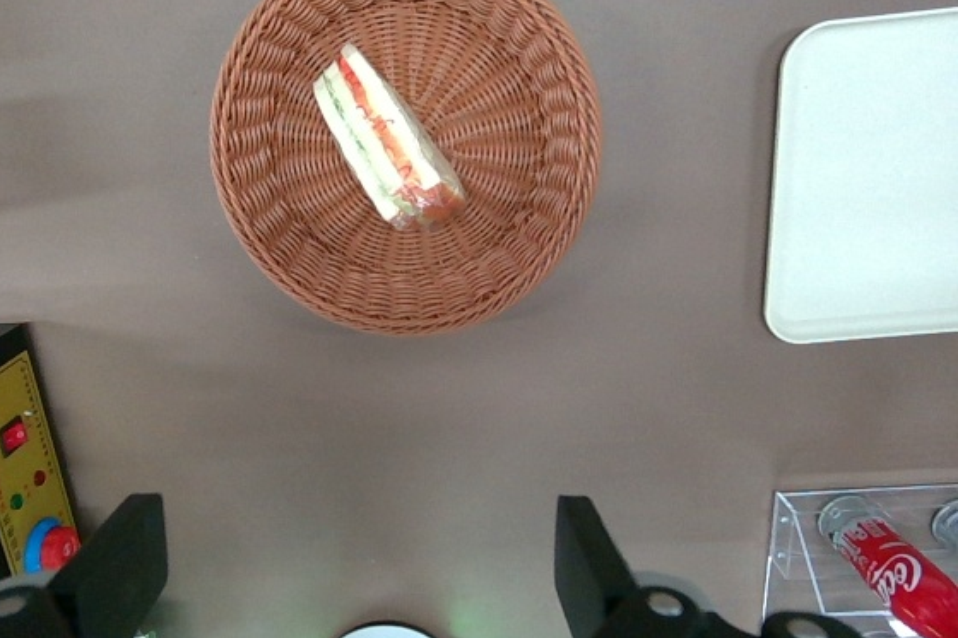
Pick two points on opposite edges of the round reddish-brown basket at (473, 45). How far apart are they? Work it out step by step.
Actual size ≈ 28.9 cm
Opposite edges: (211, 135), (599, 135)
Size in the image = 599 - 211 = 388 px
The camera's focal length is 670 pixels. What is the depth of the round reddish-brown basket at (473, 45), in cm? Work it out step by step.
Depth = focal length * actual size / size in the image = 670 * 28.9 / 388 = 49.9 cm
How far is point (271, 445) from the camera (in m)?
0.643
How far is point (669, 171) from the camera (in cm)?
54.6
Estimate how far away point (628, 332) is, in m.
0.592
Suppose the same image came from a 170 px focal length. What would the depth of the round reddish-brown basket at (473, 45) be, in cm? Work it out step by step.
Depth = focal length * actual size / size in the image = 170 * 28.9 / 388 = 12.7 cm
